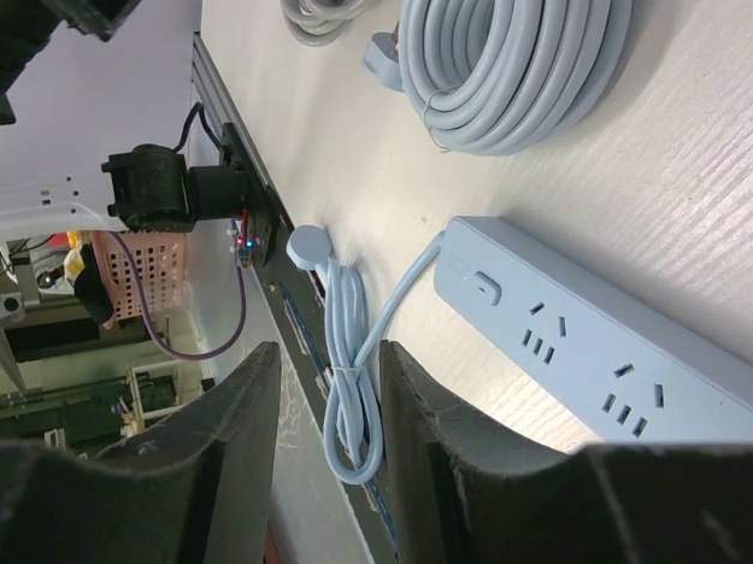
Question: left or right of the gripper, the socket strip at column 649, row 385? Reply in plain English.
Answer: To center on the socket strip at column 649, row 385, the arm must translate right.

